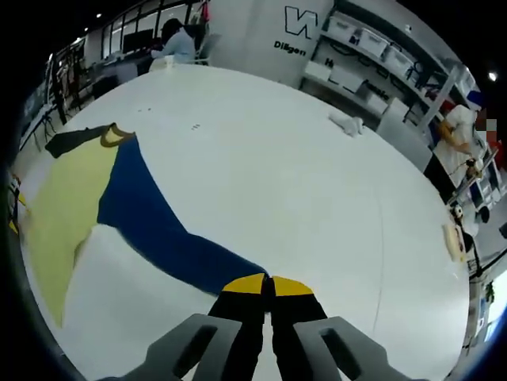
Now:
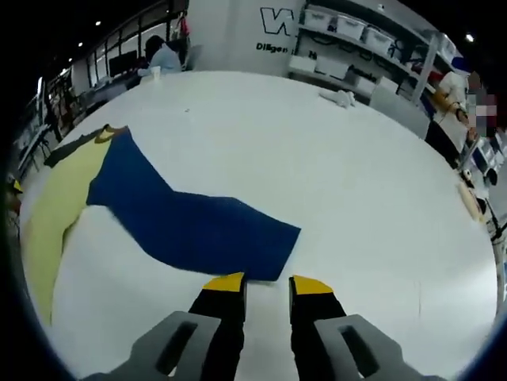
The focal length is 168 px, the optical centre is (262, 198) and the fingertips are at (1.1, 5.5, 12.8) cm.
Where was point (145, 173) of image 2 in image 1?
[150, 193]
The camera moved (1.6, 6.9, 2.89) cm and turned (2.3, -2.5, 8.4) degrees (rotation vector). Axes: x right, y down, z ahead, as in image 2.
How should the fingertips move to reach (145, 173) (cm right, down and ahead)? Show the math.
In image 1: (150, 193)
Lens distortion: too large to triangulate
Depth: about 19.2 cm
Right of the camera: about -16.5 cm
Down from the camera: about -3.6 cm
From the fingertips = (right, down, depth) - fingertips = (-16.5, -3.6, 19.2) - (1.1, 5.5, 12.8) = (-17.6, -9.1, 6.4) cm
If I closed now, would that point be between the fingertips? no
